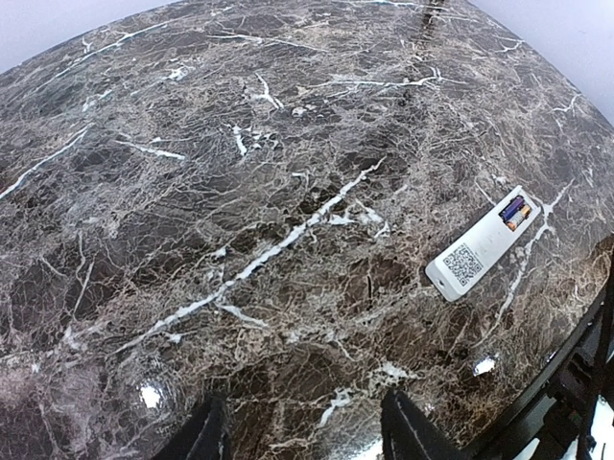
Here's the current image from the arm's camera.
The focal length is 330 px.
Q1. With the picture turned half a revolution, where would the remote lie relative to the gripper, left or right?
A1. left

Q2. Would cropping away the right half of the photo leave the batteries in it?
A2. no

